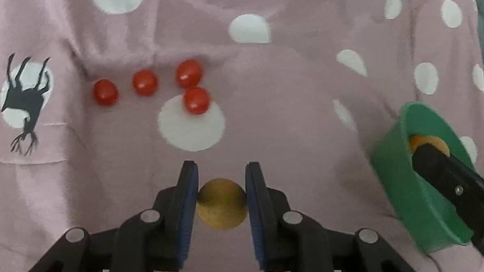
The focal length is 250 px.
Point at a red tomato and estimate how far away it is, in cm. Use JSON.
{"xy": [195, 98], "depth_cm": 25.0}
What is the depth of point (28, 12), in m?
0.20
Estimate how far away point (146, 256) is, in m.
0.06
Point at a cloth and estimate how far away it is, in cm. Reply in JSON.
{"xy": [324, 8], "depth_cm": 36.8}
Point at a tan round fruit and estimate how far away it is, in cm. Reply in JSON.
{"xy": [220, 199], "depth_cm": 11.7}
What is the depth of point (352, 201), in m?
0.22
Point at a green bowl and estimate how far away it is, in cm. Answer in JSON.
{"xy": [418, 194], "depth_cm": 17.3}
